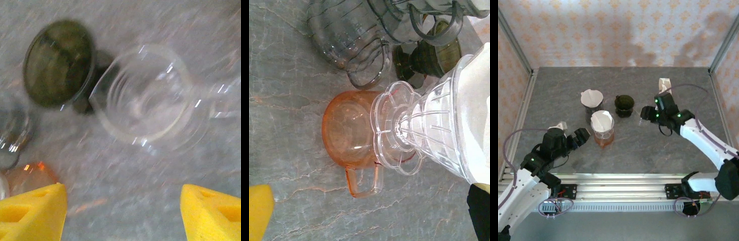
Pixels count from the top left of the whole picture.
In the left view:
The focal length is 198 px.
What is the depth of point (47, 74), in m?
0.255
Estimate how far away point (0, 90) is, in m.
0.386
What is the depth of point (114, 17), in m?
0.294
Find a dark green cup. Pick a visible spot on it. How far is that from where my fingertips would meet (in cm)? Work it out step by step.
Where the fingertips would meet: at (123, 193), depth ≈ 9.3 cm
Dark green cup: at (58, 63), depth ≈ 26.2 cm
Ahead = object depth - fingertip depth = 26.2 - 9.3 = 16.9 cm
Right of the fingertips ≈ -8.7 cm
Down from the fingertips ≈ -10.9 cm
Total distance = √(ahead² + right² + down²) = √(16.9² + (-8.7)² + (-10.9)²) = 21.9 cm
